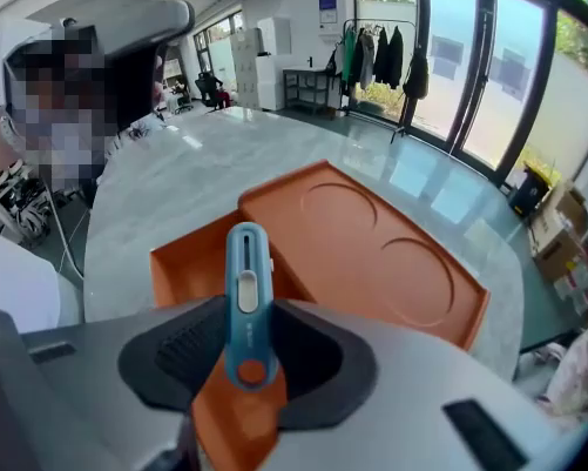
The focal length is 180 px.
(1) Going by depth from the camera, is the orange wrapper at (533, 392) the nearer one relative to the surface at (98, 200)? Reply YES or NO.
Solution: This image doesn't seem to have an orange wrapper in it.
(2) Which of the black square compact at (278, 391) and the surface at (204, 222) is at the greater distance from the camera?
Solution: This photo doesn't show any black square compact.
